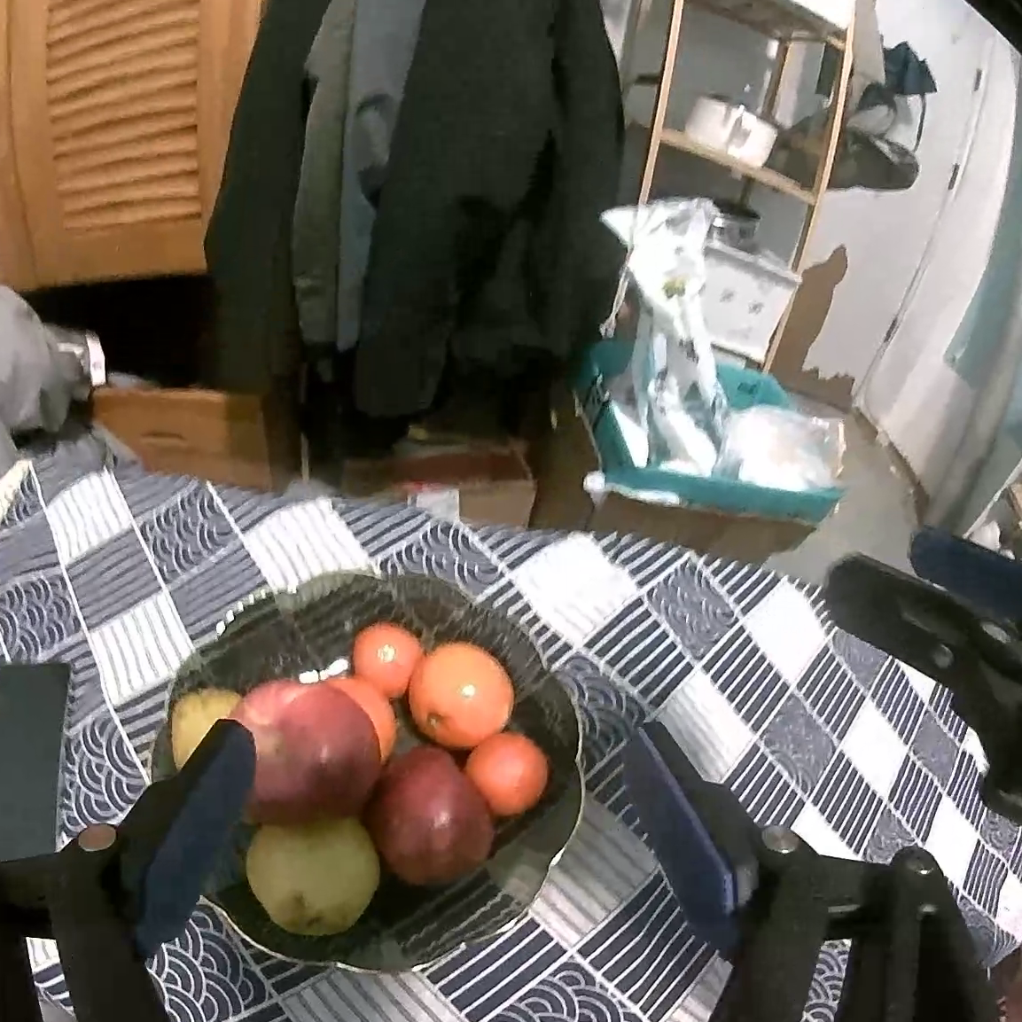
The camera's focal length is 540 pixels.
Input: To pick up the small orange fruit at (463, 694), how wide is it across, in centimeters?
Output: 5.9cm
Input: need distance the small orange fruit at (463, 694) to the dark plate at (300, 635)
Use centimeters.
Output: 13.0cm
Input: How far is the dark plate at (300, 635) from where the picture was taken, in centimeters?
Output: 36.5cm
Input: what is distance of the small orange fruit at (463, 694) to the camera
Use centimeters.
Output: 29.8cm
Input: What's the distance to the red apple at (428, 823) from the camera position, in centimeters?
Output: 24.3cm
